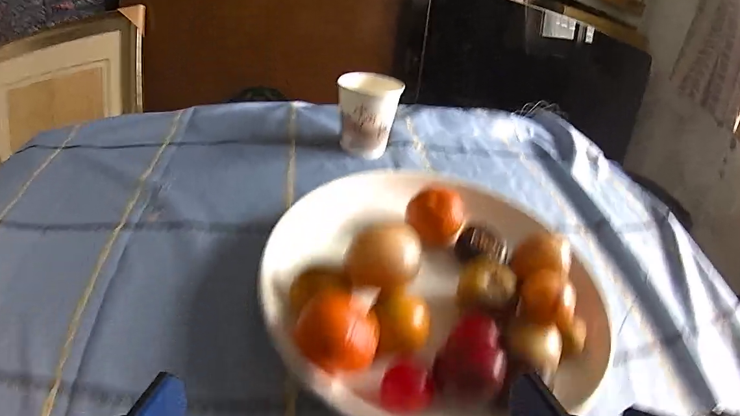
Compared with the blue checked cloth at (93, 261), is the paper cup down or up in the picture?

up

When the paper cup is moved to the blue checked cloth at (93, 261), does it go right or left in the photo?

left

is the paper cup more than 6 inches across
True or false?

false

